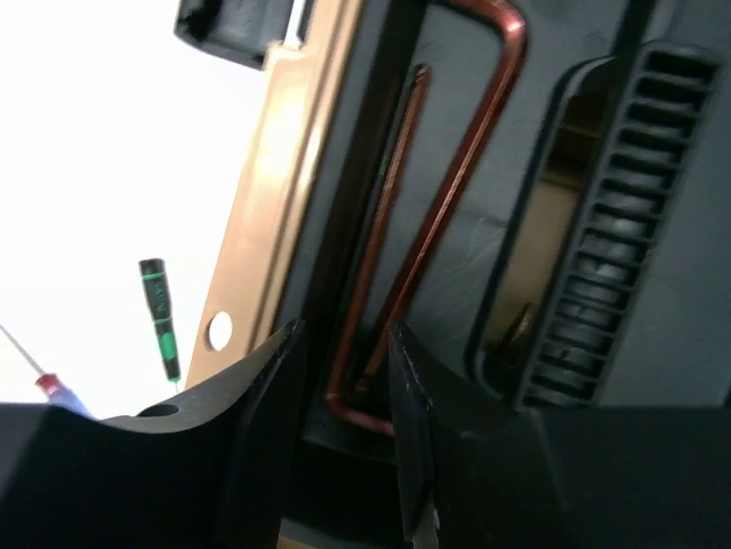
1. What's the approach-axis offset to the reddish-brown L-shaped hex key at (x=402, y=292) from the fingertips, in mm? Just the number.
39
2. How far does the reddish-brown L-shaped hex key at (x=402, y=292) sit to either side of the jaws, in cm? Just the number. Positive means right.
+2.2
